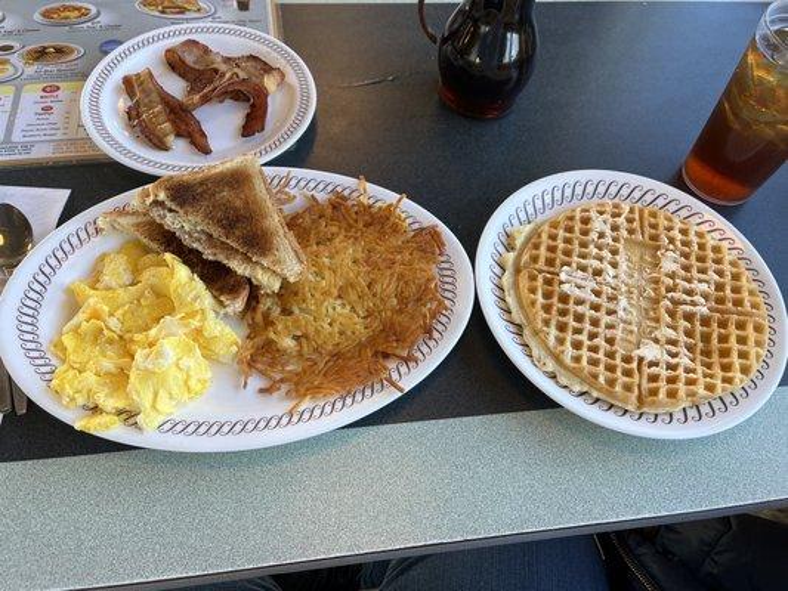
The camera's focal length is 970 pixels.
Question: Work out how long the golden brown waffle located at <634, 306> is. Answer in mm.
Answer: It's 192 millimeters long.

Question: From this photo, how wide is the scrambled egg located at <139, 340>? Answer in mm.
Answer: Probably around 122 millimeters.

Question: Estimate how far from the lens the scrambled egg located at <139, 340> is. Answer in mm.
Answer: 604 millimeters, roughly.

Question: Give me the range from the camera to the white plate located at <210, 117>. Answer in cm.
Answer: Close to 78.1 centimeters.

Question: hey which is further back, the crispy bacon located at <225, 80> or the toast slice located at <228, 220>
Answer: That would be the crispy bacon.

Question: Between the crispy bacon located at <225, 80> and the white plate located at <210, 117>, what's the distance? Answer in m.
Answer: 0.032 meters

